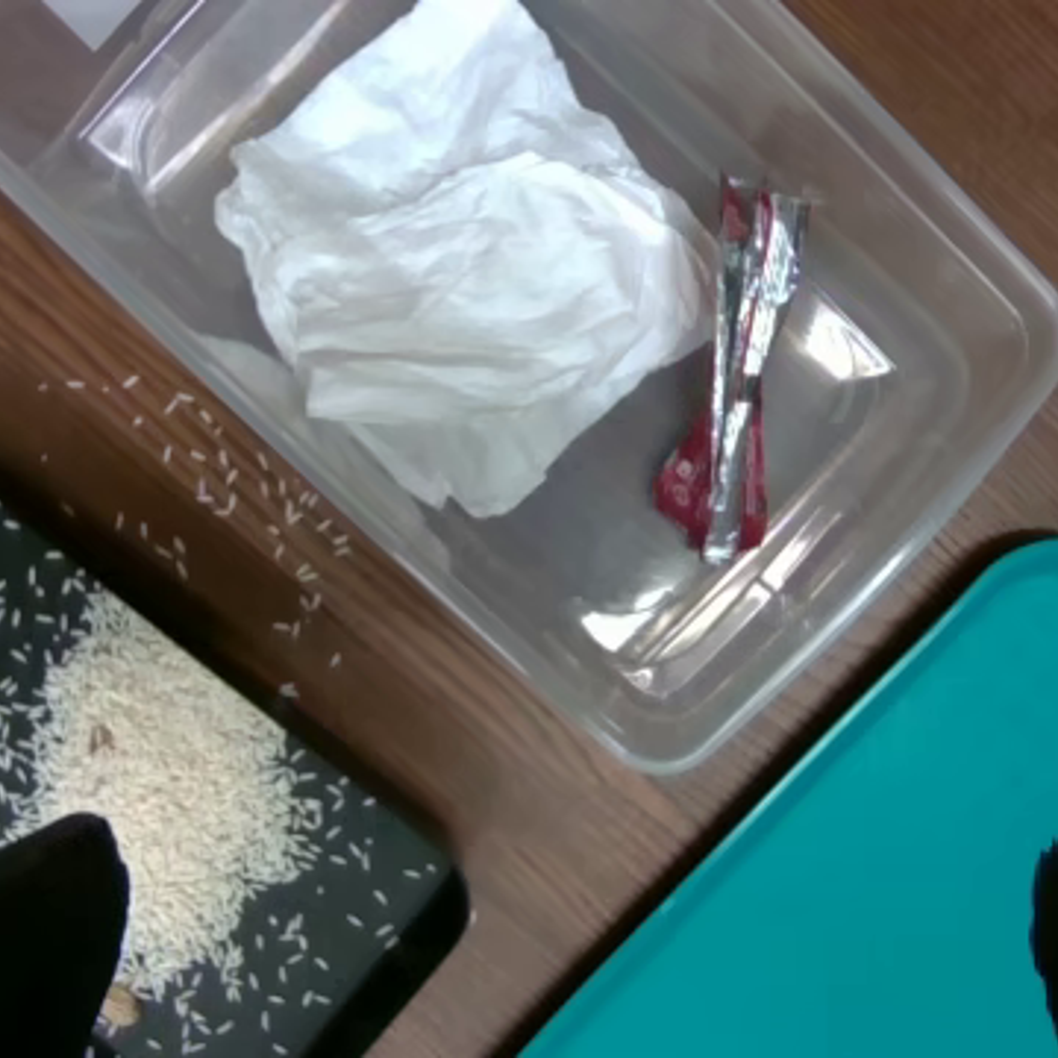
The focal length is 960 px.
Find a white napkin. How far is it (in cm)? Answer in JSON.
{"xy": [480, 265], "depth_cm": 32.8}
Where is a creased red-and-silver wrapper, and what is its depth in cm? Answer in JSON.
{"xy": [709, 489], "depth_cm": 33.3}
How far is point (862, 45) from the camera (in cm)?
37.2
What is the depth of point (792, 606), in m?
0.38
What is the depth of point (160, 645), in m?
0.36
